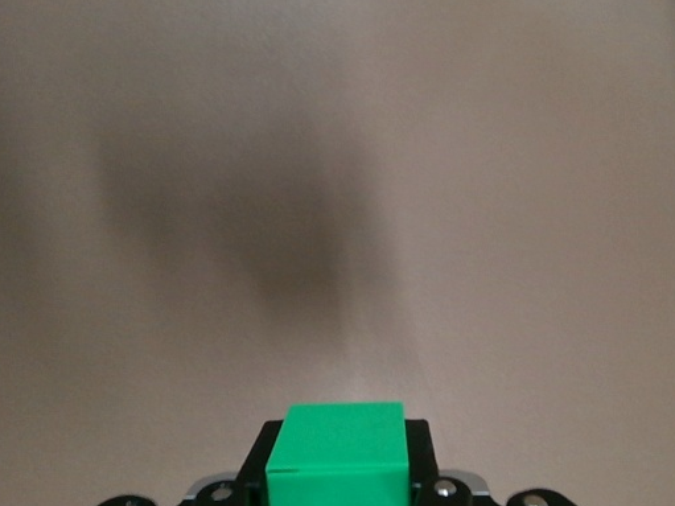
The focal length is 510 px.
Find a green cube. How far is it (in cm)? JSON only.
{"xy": [337, 470], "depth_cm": 11.7}
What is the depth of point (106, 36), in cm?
26.0
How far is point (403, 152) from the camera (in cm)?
27.7
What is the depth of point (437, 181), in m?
0.279
